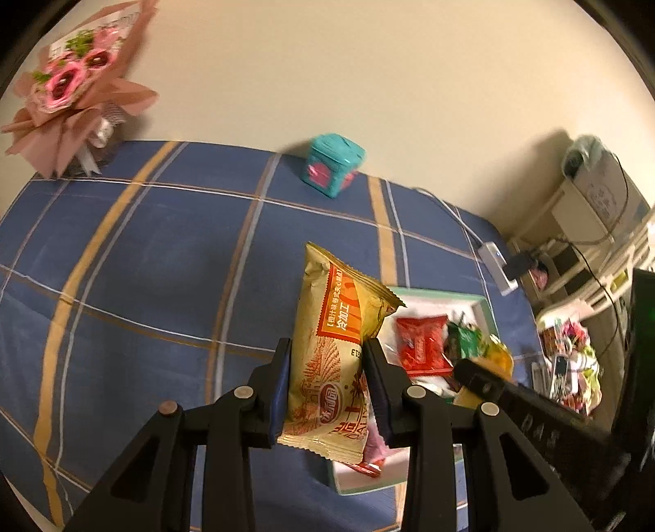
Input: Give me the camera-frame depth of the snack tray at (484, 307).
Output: 14.4 inches.
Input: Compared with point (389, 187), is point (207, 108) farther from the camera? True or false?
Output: False.
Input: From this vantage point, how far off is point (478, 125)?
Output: 14.9 inches.
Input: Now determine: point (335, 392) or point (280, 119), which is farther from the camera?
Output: Point (280, 119).
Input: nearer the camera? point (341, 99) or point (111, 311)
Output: Point (111, 311).
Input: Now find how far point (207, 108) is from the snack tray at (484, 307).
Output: 24.4 inches.
